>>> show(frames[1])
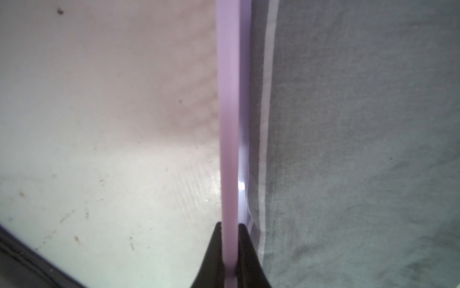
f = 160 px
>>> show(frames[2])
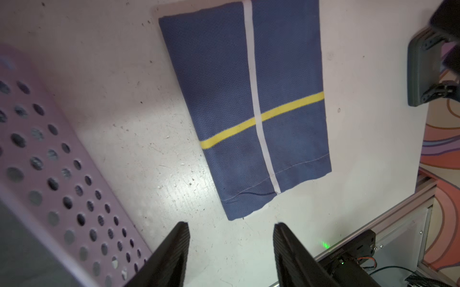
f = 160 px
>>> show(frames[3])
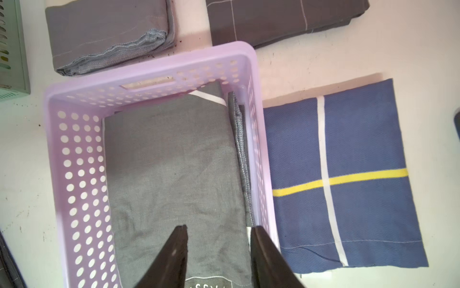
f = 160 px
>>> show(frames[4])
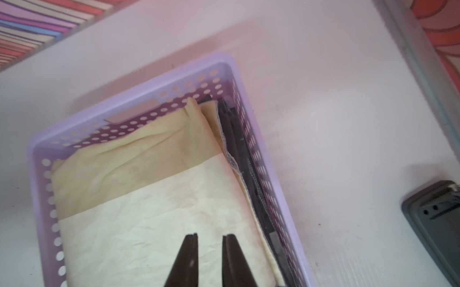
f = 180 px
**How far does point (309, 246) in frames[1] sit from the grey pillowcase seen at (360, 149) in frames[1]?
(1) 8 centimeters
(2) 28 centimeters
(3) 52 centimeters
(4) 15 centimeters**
(1)

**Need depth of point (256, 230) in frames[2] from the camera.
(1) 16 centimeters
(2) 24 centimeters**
(2)

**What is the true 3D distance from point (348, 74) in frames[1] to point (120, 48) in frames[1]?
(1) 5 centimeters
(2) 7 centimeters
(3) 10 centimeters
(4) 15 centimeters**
(4)

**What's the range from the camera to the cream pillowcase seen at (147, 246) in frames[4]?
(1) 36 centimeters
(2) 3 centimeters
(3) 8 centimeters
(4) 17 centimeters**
(4)

